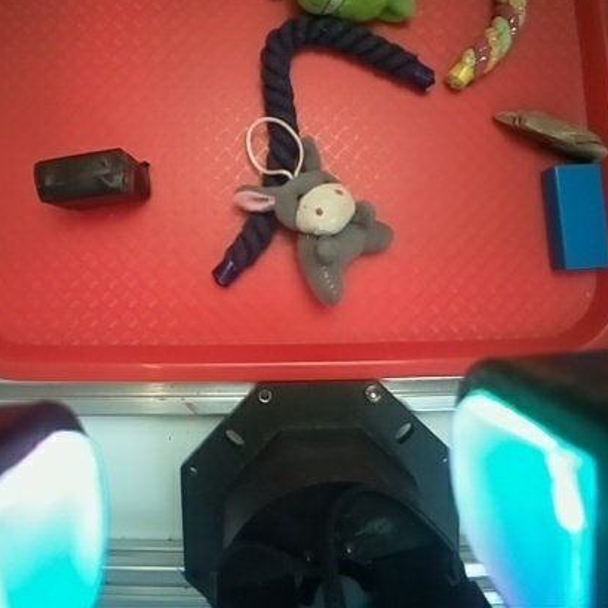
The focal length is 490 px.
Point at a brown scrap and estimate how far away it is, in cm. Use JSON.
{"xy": [550, 135], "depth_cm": 28.1}
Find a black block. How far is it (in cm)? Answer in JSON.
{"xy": [94, 180], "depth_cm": 24.6}
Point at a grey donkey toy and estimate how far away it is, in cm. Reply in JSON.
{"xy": [328, 224], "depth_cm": 26.1}
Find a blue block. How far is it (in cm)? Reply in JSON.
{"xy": [576, 214], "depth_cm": 27.9}
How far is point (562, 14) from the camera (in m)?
0.30
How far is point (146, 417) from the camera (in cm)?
28.6
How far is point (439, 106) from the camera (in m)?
0.29
